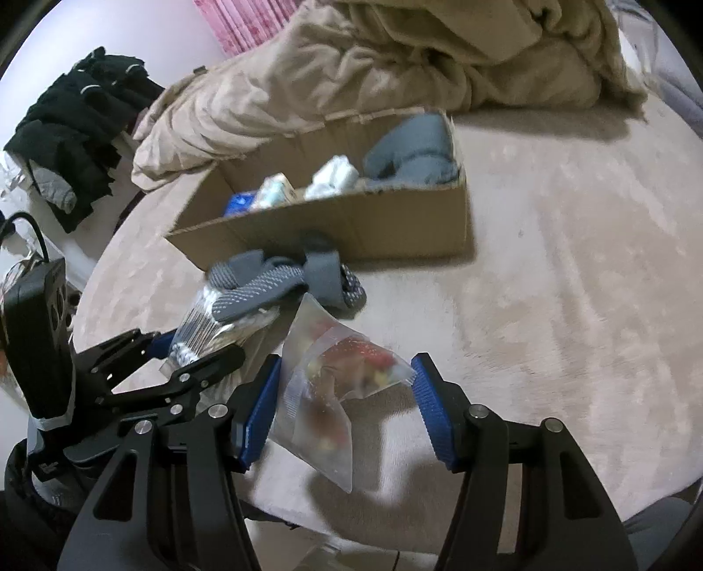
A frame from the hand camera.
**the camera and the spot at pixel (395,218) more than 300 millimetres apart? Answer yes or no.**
no

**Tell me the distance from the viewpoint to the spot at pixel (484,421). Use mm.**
67 millimetres

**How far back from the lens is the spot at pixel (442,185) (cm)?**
13.6 centimetres

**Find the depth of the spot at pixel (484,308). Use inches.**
6.0 inches

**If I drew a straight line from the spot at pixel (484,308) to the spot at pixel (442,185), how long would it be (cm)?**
7.9 centimetres

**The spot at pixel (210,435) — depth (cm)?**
6.2 centimetres

